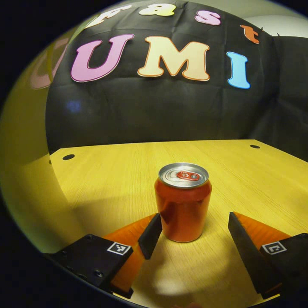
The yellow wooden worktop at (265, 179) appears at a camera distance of 0.238 m.
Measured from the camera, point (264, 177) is 0.246 m away.
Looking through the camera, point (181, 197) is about 0.101 m away.
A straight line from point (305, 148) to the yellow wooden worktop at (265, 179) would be 0.533 m long.
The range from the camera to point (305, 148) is 0.377 m.
